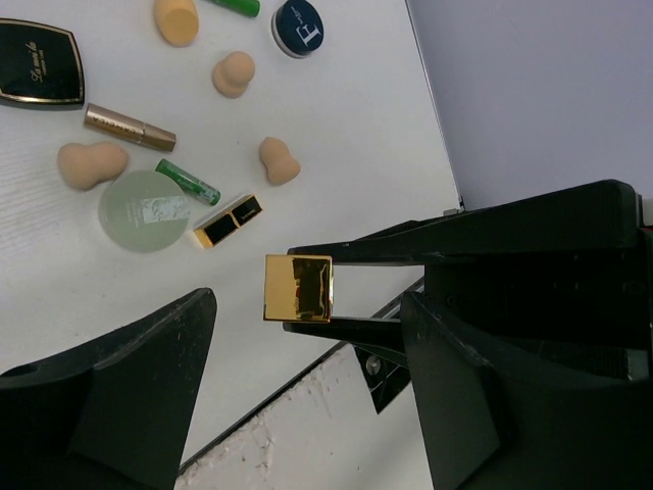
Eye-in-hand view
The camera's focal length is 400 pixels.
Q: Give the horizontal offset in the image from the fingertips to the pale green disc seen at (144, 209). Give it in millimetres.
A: Left: 159 mm
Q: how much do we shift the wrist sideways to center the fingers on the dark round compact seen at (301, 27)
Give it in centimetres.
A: Left: 2.2 cm
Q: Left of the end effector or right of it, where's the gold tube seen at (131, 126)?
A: Left
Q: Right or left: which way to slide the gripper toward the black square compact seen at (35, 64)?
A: Left
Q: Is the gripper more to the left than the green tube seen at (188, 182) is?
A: No
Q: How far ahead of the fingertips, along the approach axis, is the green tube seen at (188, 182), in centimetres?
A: 22.5 cm
